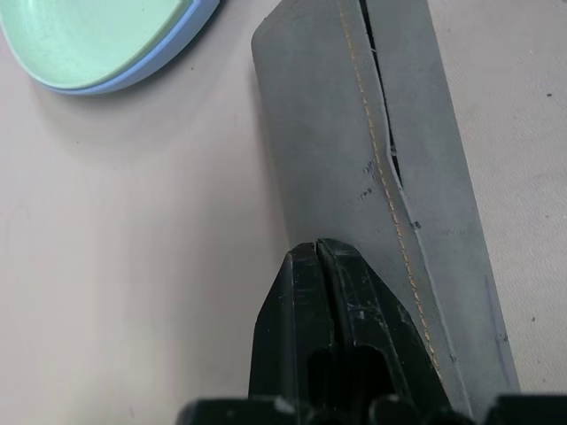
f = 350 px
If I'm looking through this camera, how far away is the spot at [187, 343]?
Approximately 16.8 cm
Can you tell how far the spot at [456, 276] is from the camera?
Approximately 8.7 cm
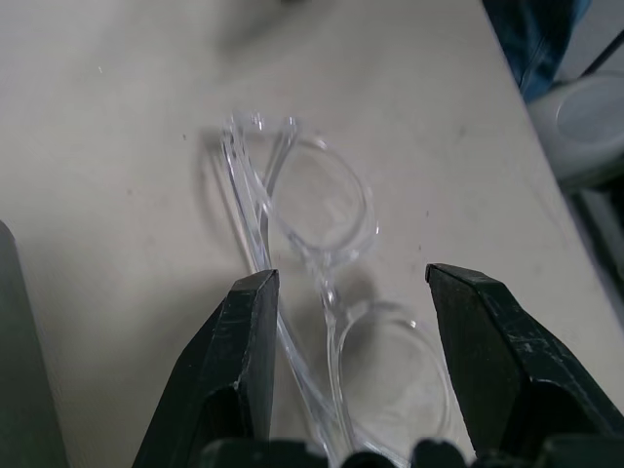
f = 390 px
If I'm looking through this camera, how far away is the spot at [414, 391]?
Approximately 11.6 cm
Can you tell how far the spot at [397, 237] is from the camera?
Approximately 13.3 cm
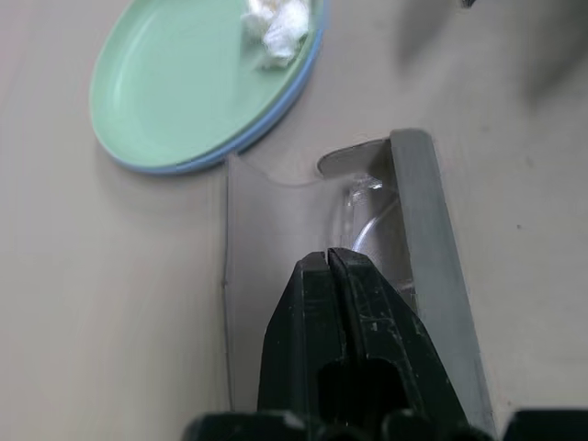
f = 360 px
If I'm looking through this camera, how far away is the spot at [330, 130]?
Approximately 19.9 cm
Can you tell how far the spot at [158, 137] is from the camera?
Approximately 25.6 cm
